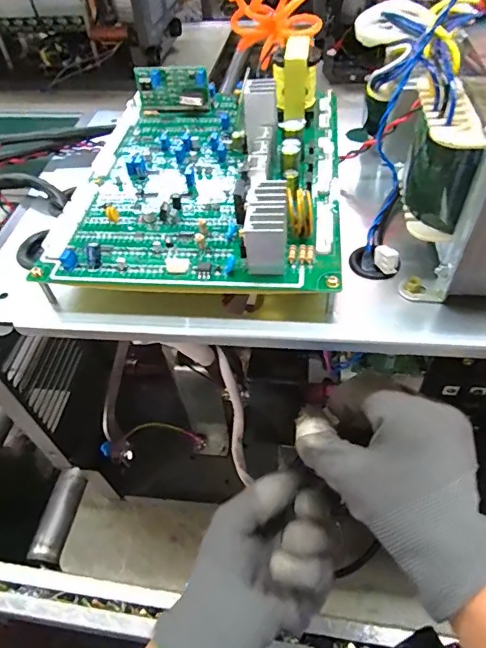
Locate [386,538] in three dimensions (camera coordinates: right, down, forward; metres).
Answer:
(0.079, 0.119, 0.250)

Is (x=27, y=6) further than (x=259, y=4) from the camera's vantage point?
Yes

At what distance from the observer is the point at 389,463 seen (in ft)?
0.821

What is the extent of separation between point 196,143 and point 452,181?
18.3cm

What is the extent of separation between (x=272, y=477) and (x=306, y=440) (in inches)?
2.40

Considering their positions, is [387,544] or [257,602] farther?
[257,602]

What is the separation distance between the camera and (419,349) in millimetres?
244

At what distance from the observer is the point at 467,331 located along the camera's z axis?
0.252m

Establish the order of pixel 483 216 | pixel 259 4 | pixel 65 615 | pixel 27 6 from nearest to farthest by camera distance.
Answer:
1. pixel 483 216
2. pixel 65 615
3. pixel 259 4
4. pixel 27 6

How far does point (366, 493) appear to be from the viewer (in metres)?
0.254

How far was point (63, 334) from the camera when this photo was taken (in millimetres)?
268

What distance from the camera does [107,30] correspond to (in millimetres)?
1099

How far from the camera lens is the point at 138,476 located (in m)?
0.491

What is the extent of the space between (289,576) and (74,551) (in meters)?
0.287

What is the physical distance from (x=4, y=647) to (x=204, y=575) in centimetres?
50.1

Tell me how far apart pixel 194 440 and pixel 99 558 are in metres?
0.149

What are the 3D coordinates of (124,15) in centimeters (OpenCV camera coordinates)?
(-28.9, -75.6, 110.2)

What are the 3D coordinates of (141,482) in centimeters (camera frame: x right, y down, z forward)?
(-11.0, 17.3, 49.0)

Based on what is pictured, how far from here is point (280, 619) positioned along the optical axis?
0.281 m

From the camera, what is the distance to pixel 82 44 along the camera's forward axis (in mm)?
1126

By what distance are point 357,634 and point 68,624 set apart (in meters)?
0.266

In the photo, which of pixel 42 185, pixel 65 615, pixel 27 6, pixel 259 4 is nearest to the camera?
pixel 42 185

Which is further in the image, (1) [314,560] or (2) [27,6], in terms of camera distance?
(2) [27,6]
